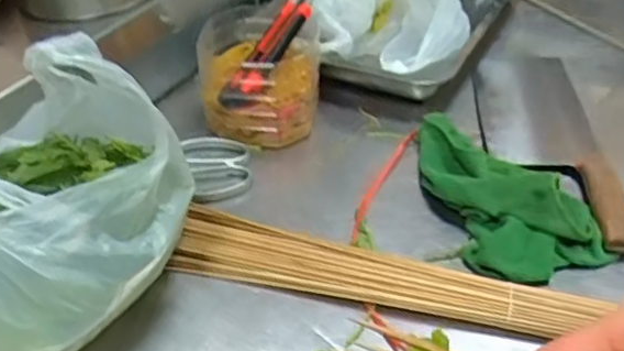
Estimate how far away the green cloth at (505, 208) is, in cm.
58.7
